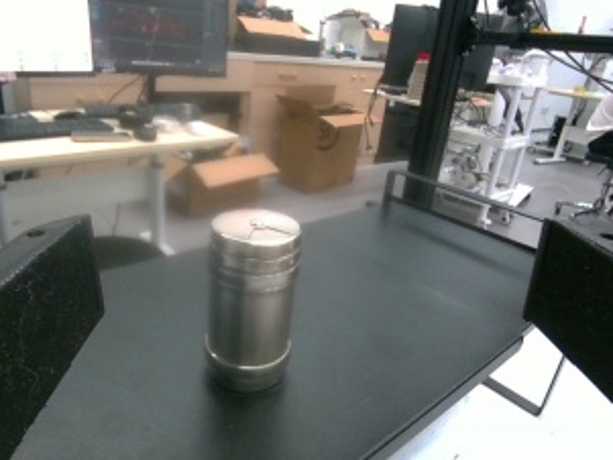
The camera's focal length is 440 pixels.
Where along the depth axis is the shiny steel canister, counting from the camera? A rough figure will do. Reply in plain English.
Looks like 0.19 metres.

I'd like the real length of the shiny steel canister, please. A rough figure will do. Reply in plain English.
close to 0.08 metres

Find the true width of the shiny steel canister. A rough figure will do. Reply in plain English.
0.04 metres

